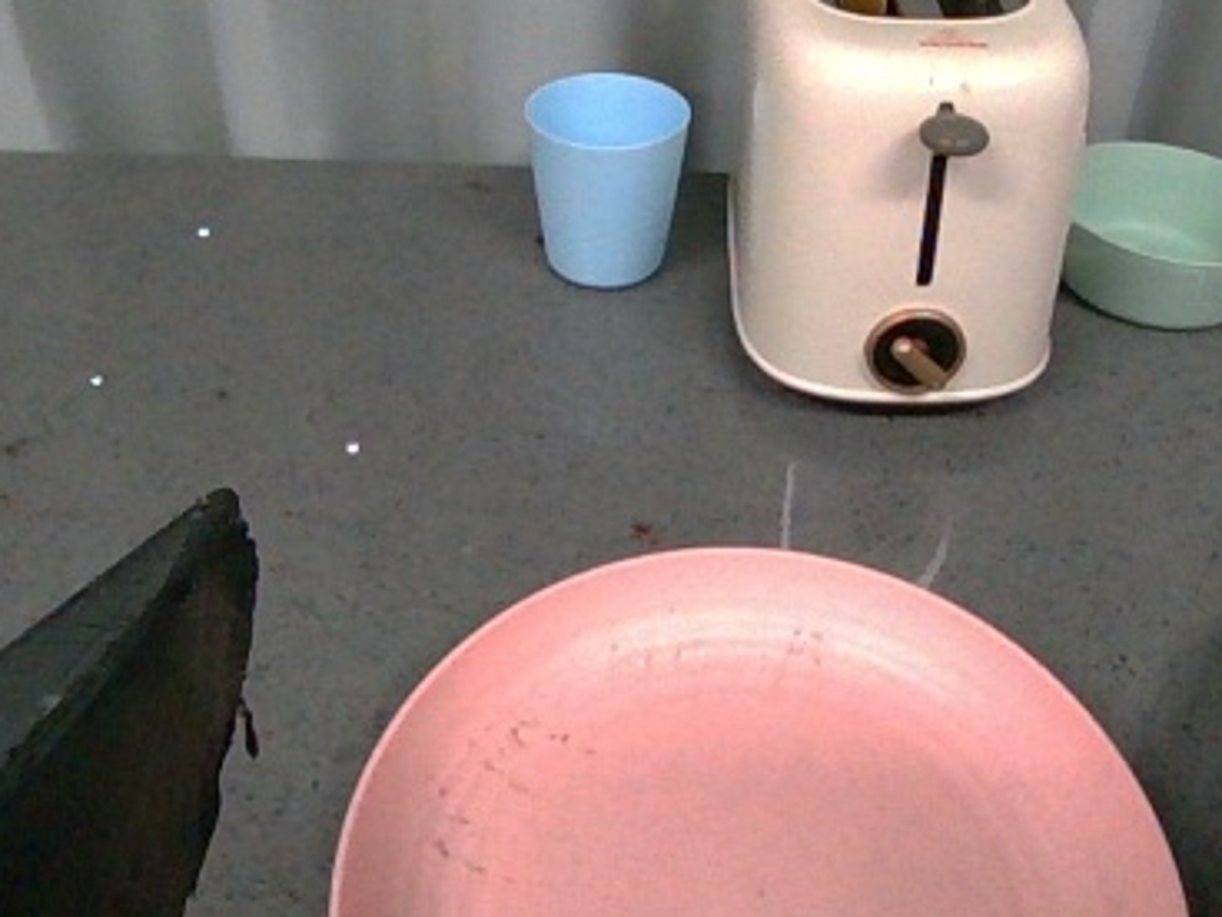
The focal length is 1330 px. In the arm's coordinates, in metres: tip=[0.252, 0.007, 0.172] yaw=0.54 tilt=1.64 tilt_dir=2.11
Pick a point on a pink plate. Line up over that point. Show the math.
Pink plate: pixel (762, 822)
Going straight down, the gripper lands: below the picture
Offset right in the picture ≈ 0.024 m
Offset up in the picture ≈ 0.202 m
Picture right, in the arm's axes = (cos(yaw), sin(yaw)) = (cos(0.54), sin(0.54)) = (0.858, 0.514)
Picture up, in the arm's axes = (-sin(yaw), cos(yaw)) = (-0.514, 0.858)
Move = offset right × picture right + offset up × picture up = 0.024 × (0.858, 0.514) + 0.202 × (-0.514, 0.858) = (-0.083, 0.186) m
Target = tip + move = (0.252, 0.007) + (-0.083, 0.186) = (0.169, 0.193) m
Length of the move = √((-0.083)² + 0.186²) = 0.204 m
Lined up before moving (within 0.02 m)? 0.204 ≥ 0.02, so no
